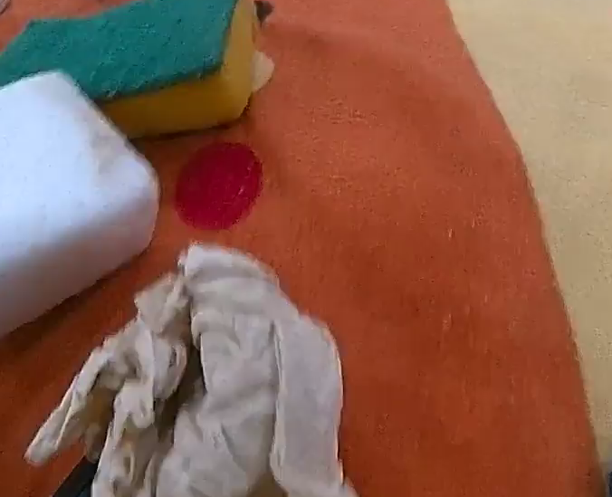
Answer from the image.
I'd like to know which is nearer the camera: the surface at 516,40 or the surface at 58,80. The surface at 58,80.
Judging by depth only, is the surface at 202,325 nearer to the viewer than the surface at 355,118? yes
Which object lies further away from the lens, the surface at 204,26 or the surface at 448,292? Looks like the surface at 204,26.
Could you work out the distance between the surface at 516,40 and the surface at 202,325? It comes to 0.168 metres.
